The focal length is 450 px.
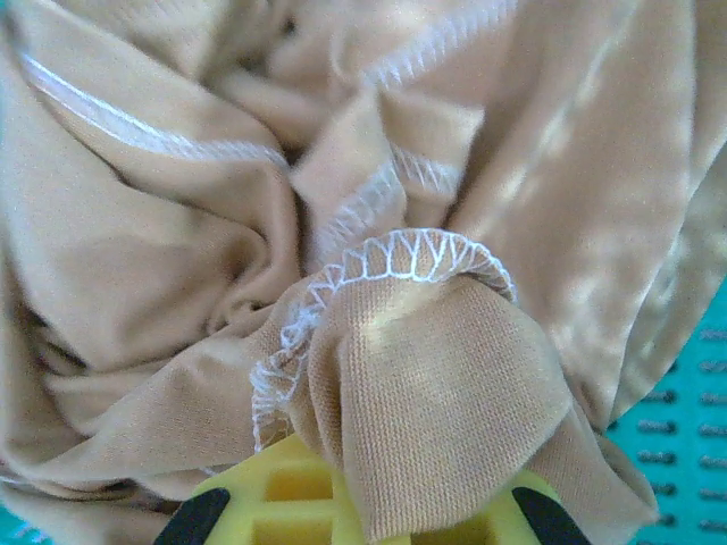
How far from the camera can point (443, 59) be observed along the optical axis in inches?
3.84

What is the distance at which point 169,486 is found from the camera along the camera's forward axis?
4.93 inches

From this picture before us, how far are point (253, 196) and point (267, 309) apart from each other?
0.028 metres

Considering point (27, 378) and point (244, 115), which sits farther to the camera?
point (27, 378)

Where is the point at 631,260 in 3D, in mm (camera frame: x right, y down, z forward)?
(62, -3, 103)

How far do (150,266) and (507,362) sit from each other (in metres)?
0.090

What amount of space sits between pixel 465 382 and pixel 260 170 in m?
0.068

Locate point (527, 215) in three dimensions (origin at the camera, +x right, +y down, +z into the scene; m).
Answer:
(0.039, -0.014, 0.105)

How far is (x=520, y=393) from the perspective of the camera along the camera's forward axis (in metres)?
0.069

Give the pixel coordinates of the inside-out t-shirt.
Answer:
(170, 250)

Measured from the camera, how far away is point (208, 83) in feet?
0.355

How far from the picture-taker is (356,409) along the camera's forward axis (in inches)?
2.62

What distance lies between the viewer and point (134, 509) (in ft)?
0.483

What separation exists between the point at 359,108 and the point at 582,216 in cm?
5.8

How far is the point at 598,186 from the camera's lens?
0.346ft

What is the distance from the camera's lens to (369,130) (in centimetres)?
9.7

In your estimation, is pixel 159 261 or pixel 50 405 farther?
pixel 50 405
